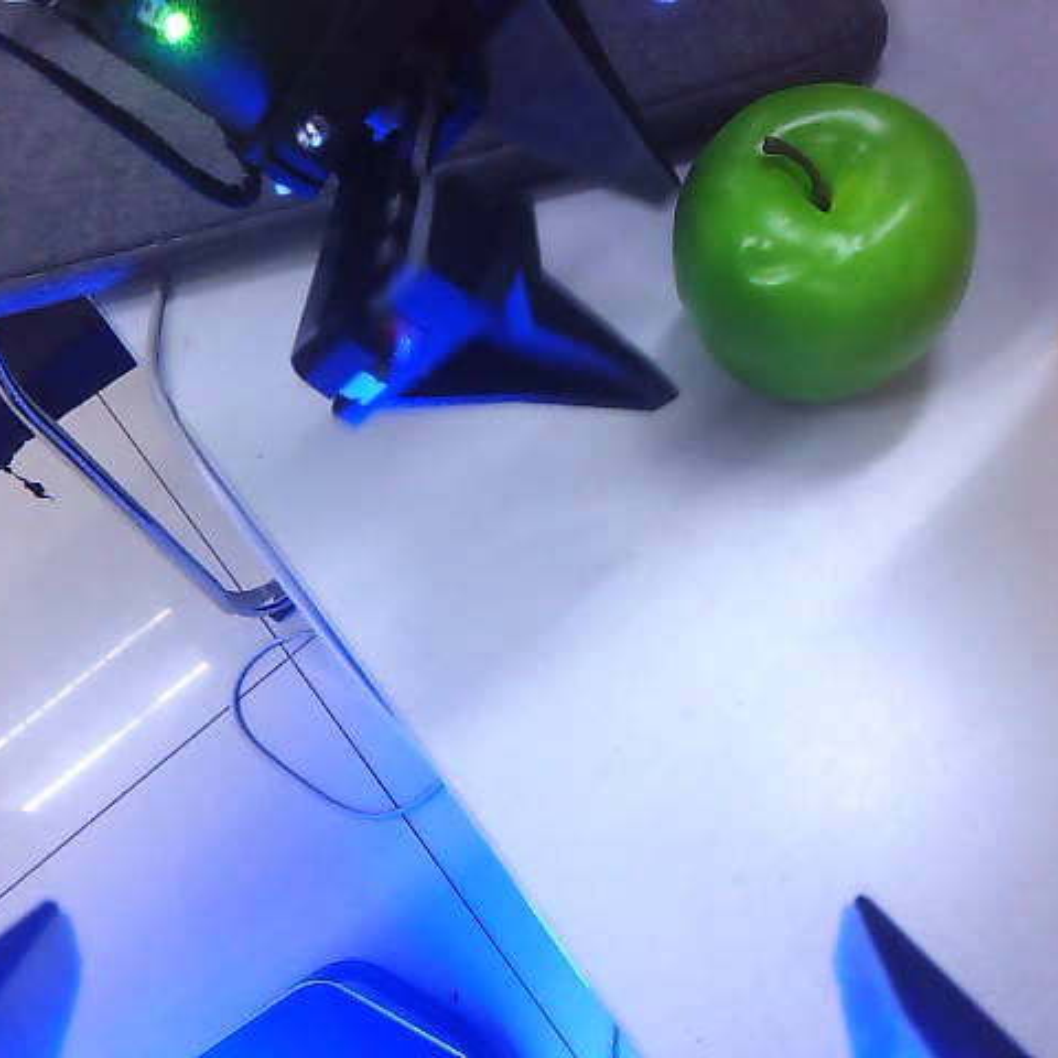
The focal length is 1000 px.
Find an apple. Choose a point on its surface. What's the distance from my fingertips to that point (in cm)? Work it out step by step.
Where the fingertips would meet: pixel (456, 916), depth: about 9.6 cm
Apple: pixel (825, 245), depth: about 24.8 cm
Ahead = object depth - fingertip depth = 24.8 - 9.6 = 15.2 cm
Right of the fingertips: about 7.7 cm
Down from the fingertips: about -10.6 cm
Straight-line distance = sqrt(ahead^2 + right^2 + down^2) = sqrt(15.2^2 + 7.7^2 + (-10.6)^2) = 20.1 cm
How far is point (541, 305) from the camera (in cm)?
22.2
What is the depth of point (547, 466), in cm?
31.7
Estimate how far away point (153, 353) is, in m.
0.369
